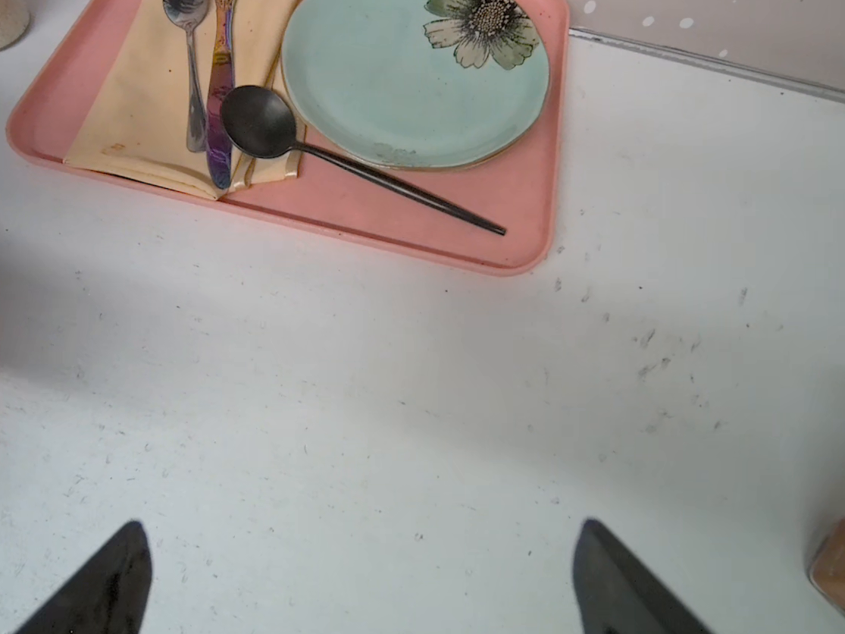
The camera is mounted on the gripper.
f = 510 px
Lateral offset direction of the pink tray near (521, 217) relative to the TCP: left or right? right
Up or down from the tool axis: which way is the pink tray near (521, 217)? down
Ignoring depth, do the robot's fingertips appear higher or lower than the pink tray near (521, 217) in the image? lower
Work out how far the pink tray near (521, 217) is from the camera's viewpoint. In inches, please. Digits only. 13.5
